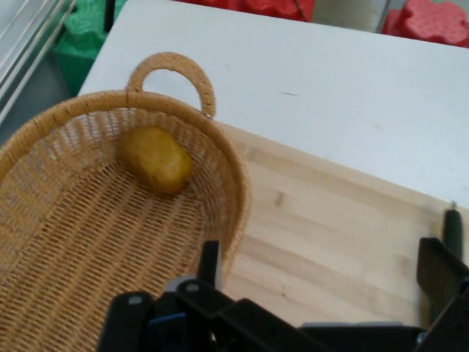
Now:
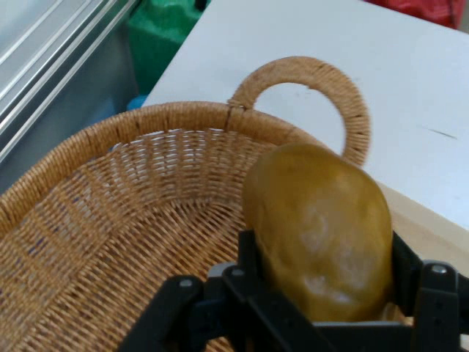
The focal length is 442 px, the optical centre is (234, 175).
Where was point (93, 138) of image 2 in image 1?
[39, 123]
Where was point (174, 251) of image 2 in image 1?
[108, 193]
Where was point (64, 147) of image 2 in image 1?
[21, 131]
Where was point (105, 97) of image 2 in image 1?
hidden
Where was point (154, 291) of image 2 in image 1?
[98, 219]
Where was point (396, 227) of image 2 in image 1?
[256, 155]
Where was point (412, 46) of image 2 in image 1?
[266, 36]
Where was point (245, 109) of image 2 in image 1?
[137, 91]
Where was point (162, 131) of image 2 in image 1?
[85, 114]
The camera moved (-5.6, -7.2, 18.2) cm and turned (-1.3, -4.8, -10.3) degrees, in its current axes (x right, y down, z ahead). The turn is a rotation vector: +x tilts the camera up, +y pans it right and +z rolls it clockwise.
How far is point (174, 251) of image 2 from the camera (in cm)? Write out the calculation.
Same point in image 1: (108, 193)
Lens distortion: small
Without the rotation = (108, 193) rotated by (1.3, 4.8, 10.3) degrees = (147, 164)
Disparity in y = 164 − 251 = -87 px
Pixels from centre = 164 − 175 = -11 px
Depth = (focal length × move down − pixels from centre × move ahead) ÷ disparity = (442 × (-7.2) − (-11) × 18.2) ÷ (-87) = (-3182.4 − (-200.2)) ÷ (-87) = -2982.2 ÷ (-87) = 34.3 cm
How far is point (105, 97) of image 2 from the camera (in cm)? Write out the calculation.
Same point in image 1: hidden, so can't triangulate
Depth by eye ≈ 71.8 cm
